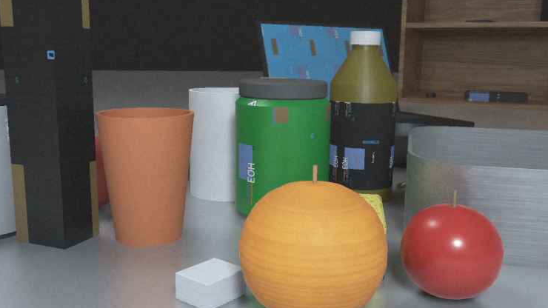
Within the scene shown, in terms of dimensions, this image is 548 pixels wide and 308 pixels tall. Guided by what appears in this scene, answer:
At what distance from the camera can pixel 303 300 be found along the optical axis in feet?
0.912

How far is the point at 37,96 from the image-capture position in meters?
0.404

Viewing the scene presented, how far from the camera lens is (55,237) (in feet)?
1.377

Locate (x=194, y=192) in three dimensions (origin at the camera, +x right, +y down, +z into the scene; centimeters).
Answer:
(-8.2, 4.0, 57.4)

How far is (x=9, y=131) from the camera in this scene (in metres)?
0.420

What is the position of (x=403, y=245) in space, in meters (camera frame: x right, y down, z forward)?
(0.080, 0.057, 0.340)

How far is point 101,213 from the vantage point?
0.512 m

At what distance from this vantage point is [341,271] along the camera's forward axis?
27.4 cm

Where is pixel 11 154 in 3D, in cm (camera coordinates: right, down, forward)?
(-19.8, 0.0, 42.3)

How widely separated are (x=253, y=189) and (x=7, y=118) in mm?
201

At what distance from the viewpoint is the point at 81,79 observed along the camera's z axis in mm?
419

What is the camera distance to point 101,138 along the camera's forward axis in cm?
41.6

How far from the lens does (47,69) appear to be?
39.6 centimetres

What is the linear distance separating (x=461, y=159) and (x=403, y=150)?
104mm

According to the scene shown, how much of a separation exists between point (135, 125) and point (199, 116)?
6.11 inches

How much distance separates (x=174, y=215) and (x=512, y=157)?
1.207 ft

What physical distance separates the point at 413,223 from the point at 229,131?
0.252 metres

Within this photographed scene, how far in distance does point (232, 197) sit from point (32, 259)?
0.207 m
